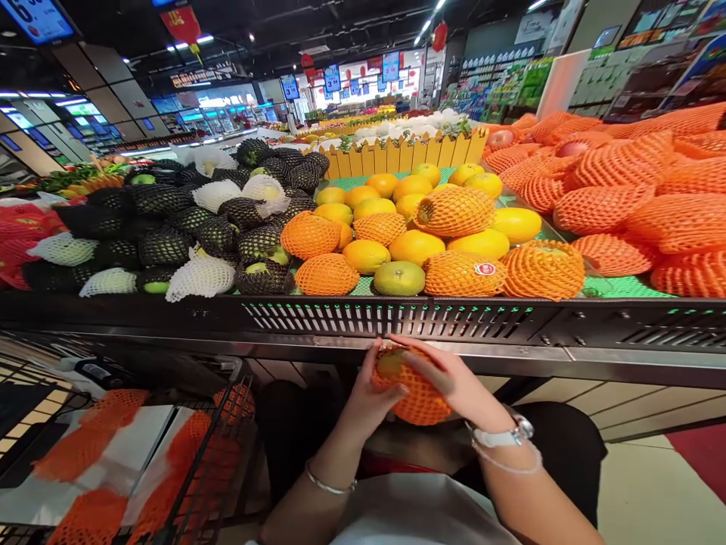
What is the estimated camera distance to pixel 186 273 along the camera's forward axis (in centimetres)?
35.8

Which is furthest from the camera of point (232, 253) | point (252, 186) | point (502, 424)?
point (252, 186)

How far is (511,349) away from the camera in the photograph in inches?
16.86

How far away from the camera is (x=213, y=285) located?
0.350m

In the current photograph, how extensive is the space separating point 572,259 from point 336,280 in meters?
0.283

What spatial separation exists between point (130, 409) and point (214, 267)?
536 mm

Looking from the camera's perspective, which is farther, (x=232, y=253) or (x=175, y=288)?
(x=232, y=253)

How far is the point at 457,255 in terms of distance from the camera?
1.100ft

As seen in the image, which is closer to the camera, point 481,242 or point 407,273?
point 407,273

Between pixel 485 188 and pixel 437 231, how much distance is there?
0.776ft

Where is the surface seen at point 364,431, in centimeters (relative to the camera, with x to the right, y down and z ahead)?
(0.1, 22.8, 25.7)

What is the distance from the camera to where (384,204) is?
504 mm

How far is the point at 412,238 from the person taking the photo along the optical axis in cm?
39.0

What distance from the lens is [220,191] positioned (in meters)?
0.463

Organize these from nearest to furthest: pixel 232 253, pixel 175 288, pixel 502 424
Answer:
pixel 502 424
pixel 175 288
pixel 232 253

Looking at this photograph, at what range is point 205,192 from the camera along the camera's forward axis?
0.462 m

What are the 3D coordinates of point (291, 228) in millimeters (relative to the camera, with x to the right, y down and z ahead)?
(-111, -88, 355)

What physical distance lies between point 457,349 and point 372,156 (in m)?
0.720

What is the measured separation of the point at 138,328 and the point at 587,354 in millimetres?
1001

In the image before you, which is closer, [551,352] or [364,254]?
[364,254]

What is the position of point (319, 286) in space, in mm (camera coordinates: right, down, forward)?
(-64, 26, 338)

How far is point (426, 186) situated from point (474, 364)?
484 millimetres

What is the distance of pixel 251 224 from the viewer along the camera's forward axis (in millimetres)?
441
